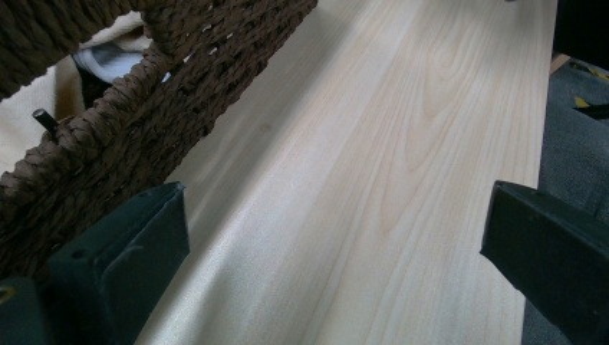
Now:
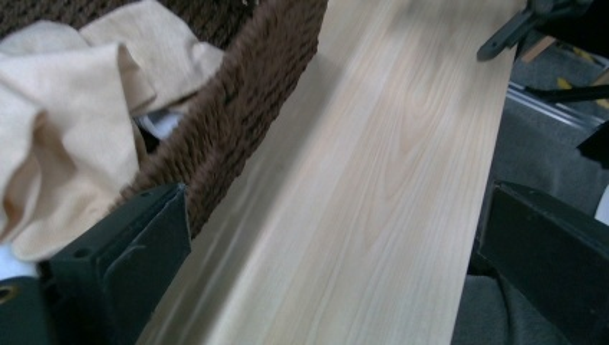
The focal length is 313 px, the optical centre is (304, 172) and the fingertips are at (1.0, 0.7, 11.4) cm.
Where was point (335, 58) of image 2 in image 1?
[340, 14]
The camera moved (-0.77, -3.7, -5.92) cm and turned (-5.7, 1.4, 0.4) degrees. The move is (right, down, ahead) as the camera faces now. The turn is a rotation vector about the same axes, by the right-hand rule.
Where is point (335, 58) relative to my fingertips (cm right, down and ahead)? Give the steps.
Match in image 1: (340, 14)
Lens distortion: small
With the camera's turn undone = (340, 14) rotated by (5.7, -1.4, -0.4) degrees = (333, -27)
Parallax in y = -27 − 58 = -85 px
Pixels from centre = -27 − 172 = -199 px
Depth = (focal length × move down − pixels from centre × move ahead) / parallax = (313 × (-3.7) − (-199) × (-5.92)) / (-85) = (-1158.1 − 1178.08) / (-85) = -2336.18 / (-85) = 27.5 cm
Right of the camera = (x − centre x) × depth / focal length = (335 − 304) × 27.5 / 313 = 2.7 cm
Down from the camera = (y − centre y) × depth / focal length = (58 − 172) × 27.5 / 313 = -10.0 cm
From the fingertips = (right, down, depth) − fingertips = (2.7, -10.0, 27.5) − (1.0, 0.7, 11.4) = (1.7, -10.7, 16.1) cm
If I closed now, would that point be between the fingertips? no
